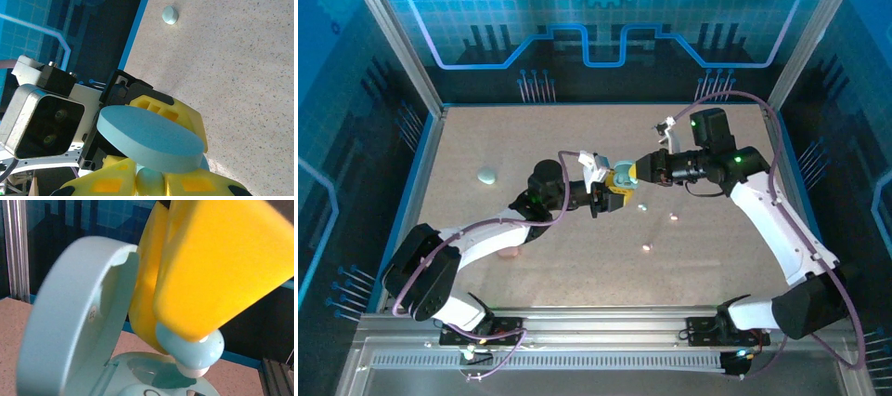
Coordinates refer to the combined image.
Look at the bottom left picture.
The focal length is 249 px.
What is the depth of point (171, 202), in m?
0.076
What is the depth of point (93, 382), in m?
0.069
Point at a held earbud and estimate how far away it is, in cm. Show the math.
Position in the image: (194, 352)
Edges: (164, 348), (221, 355)
Span in pixels = sqrt((221 - 164)^2 + (355 - 348)^2) = 57 px
True span: about 1.7 cm
Depth = focal length * true span / span in pixels = 249 * 1.7 / 57 = 7.4 cm
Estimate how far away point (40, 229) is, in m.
0.654
